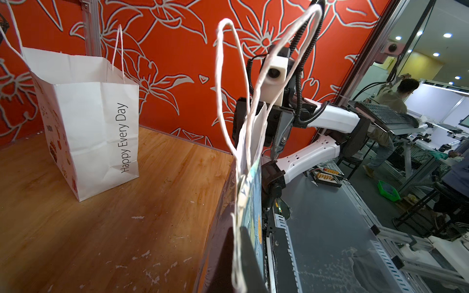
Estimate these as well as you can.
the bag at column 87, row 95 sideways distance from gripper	left by 29.4 centimeters
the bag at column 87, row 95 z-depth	32.1 centimeters
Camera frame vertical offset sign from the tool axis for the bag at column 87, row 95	up
